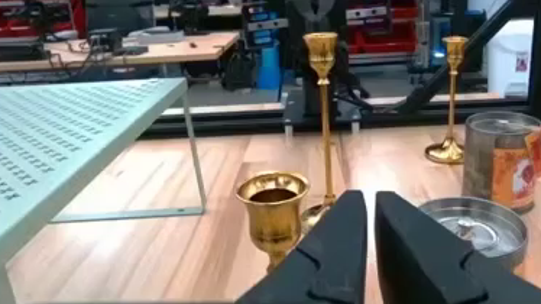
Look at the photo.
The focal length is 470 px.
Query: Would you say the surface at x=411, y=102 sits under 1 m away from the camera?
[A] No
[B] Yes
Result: B
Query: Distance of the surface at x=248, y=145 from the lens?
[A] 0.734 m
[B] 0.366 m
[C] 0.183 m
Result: A
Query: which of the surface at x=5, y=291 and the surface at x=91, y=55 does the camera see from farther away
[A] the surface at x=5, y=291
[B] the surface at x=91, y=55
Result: B
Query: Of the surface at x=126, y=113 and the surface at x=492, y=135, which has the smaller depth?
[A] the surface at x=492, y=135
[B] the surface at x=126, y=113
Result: B
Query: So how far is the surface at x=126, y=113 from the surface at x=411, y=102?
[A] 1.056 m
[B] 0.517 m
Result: B
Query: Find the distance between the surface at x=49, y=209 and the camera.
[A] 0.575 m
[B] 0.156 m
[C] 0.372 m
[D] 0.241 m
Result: D
